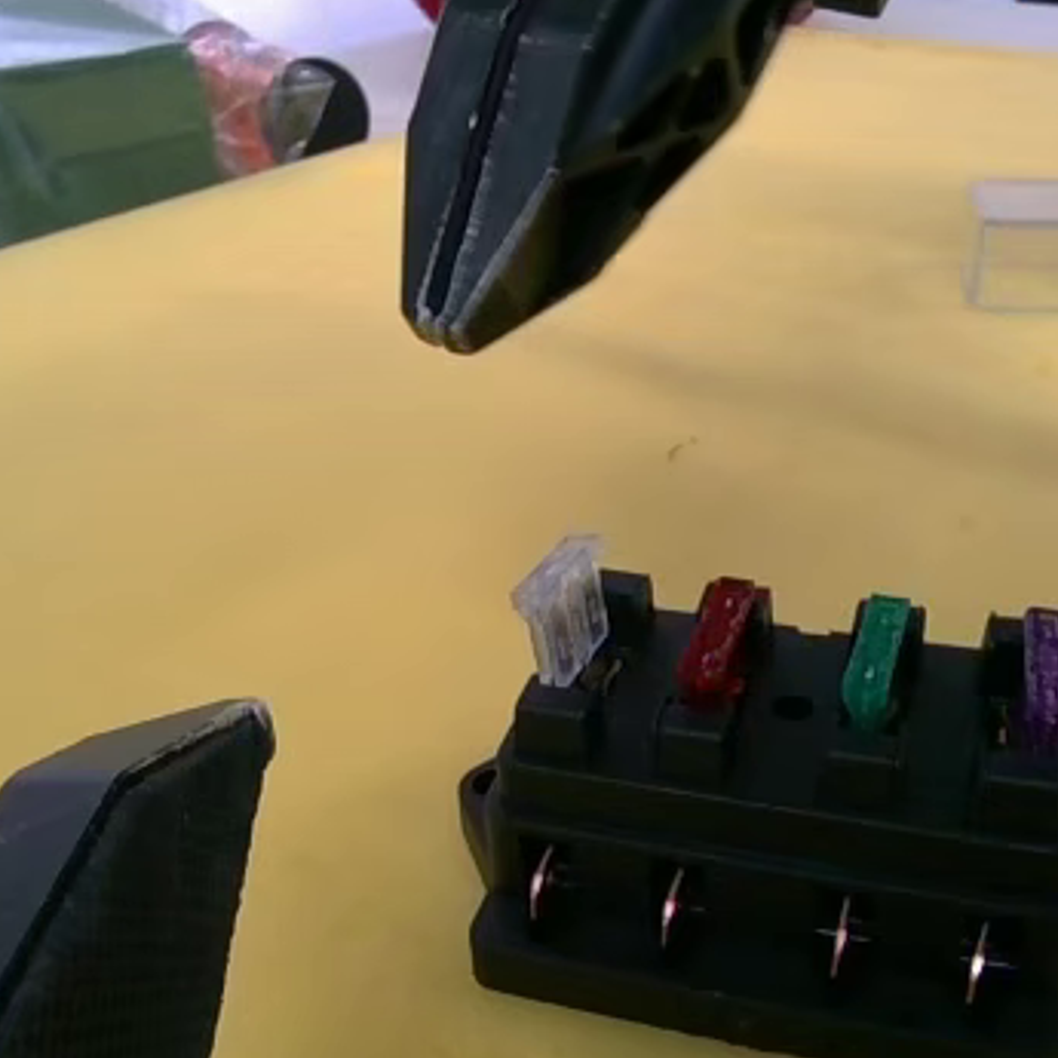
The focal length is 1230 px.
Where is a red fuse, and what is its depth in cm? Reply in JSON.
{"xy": [734, 614], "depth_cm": 14.5}
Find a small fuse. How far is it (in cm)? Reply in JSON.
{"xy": [562, 608], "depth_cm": 14.7}
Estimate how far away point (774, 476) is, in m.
0.240
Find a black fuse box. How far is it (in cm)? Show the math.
Position in the image: (755, 869)
Endpoints: (762, 1048), (849, 634)
Size in the image = sqrt((849 - 762)**2 + (1048 - 634)**2) = 423 px
True size ~ 5.0 cm
Distance from the camera = focal length * true size / size in the image = 1230 * 5.0 / 423 = 14.5 cm
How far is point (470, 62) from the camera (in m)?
0.124
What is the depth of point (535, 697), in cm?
14.2
